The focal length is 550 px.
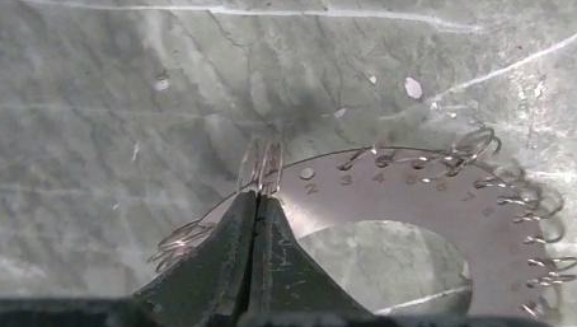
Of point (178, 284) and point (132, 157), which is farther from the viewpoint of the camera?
point (132, 157)

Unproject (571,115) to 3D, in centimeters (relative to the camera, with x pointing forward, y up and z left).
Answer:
(20.5, 1.8, -10.6)

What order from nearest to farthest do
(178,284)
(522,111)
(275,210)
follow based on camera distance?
(178,284), (275,210), (522,111)

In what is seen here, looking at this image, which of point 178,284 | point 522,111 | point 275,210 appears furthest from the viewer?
point 522,111

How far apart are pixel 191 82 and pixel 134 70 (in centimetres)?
2.2

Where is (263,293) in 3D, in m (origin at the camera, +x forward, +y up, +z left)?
(0.084, -0.020, 0.004)

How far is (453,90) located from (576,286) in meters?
0.10

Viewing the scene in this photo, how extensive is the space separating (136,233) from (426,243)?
0.12 meters

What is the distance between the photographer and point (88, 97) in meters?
0.21

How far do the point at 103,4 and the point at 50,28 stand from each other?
0.075ft

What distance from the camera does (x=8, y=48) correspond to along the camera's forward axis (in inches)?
8.14

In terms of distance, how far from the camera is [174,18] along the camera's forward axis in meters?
0.20

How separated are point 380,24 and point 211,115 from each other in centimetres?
7.2

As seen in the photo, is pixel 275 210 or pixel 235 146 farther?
pixel 235 146

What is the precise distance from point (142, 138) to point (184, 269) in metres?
0.13

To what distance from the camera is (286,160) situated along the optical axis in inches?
8.40

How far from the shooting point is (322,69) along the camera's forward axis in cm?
20.4

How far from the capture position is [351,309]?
7.9cm

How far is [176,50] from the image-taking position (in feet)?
0.67

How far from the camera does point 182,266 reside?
95 mm

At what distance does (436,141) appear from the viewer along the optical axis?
0.21 meters

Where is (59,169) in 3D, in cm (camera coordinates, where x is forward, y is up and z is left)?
(21.8, -0.2, 9.2)
